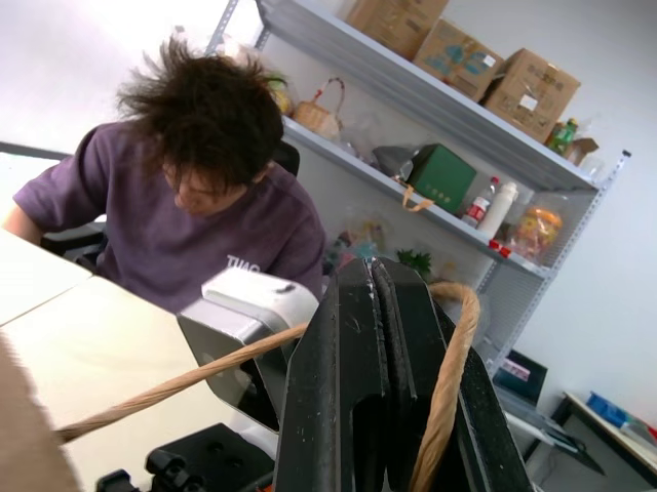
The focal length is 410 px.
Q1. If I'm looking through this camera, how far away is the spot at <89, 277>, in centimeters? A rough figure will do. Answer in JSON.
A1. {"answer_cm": 57}

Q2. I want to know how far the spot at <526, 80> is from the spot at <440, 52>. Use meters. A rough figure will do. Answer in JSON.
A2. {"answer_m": 0.32}

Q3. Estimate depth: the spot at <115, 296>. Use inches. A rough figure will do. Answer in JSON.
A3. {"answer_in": 22}

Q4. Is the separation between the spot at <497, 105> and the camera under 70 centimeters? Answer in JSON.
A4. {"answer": false}

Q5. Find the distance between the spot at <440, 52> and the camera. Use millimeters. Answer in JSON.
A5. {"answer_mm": 1410}

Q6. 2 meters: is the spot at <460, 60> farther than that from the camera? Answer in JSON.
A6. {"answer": false}

